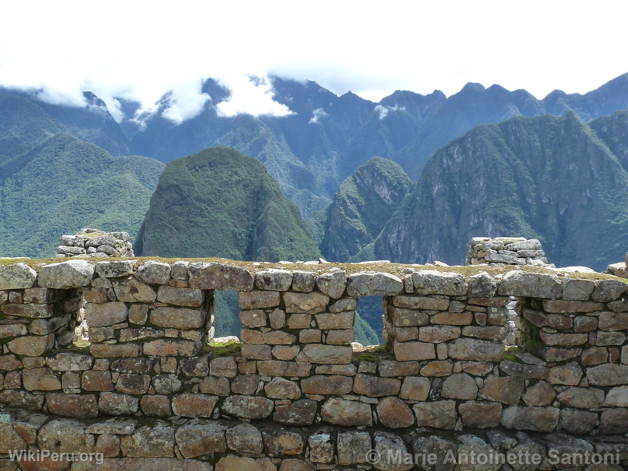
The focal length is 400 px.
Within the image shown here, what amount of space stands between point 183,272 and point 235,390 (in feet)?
4.92

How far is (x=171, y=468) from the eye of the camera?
14.7ft

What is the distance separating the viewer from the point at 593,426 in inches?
181

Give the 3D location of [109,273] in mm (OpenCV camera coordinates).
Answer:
(-2304, 431, 4473)

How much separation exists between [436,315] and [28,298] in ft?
15.1

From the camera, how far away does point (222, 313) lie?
5216cm

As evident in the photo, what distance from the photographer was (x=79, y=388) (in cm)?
465

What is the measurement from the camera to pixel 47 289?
4.48m

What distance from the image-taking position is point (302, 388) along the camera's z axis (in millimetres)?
4582

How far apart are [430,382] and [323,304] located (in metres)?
1.55

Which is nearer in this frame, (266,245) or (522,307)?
(522,307)

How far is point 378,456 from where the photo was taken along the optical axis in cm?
439

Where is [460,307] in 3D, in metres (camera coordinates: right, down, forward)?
(1.65, 0.81, 4.47)

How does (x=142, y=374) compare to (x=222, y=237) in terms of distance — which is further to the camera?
(x=222, y=237)

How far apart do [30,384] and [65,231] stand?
77.3 m

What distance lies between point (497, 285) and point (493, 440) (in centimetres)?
176

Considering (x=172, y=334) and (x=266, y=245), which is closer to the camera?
(x=172, y=334)

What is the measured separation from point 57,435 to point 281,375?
8.58 ft

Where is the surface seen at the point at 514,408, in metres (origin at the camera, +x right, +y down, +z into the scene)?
(2.33, 2.01, 4.59)

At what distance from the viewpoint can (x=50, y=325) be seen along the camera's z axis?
15.0 ft

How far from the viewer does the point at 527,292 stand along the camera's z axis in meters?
4.43
